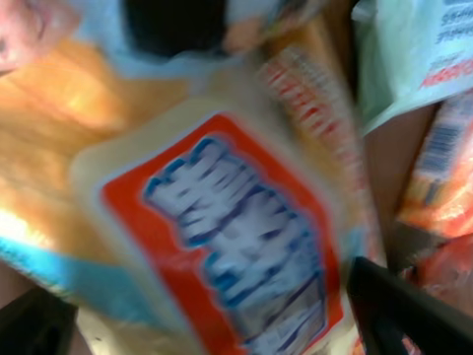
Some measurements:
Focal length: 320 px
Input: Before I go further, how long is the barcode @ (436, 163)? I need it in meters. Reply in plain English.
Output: In the real world, the longest dimension of the barcode @ (436, 163) is about 0.024 meters.
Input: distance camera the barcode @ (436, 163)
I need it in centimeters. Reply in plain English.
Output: The barcode @ (436, 163) is at a depth of 16.2 centimeters.
